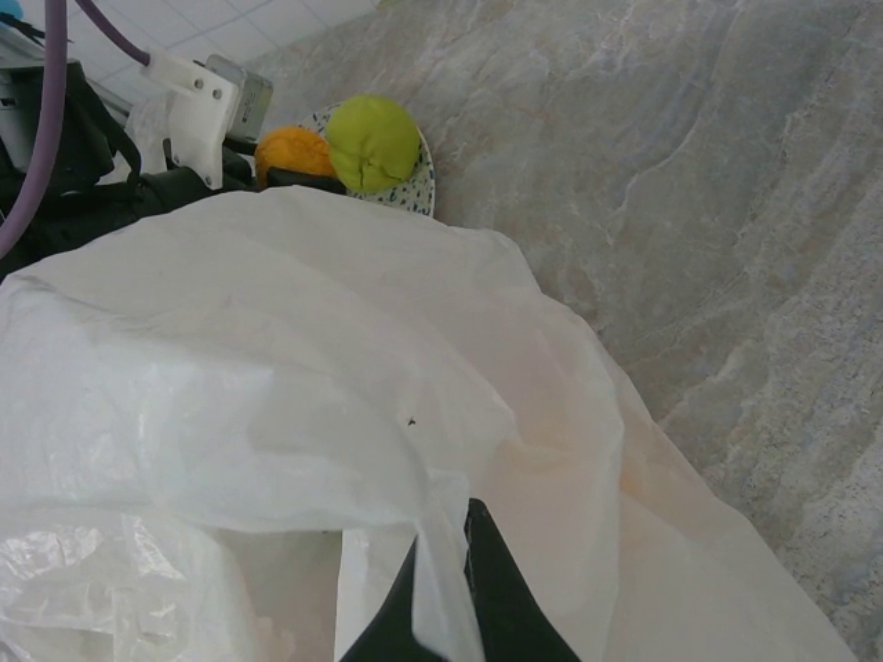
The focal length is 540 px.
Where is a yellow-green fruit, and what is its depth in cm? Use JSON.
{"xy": [373, 134], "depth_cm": 35.5}
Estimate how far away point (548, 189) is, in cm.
34.4
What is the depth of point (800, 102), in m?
0.275
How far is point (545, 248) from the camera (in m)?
0.333
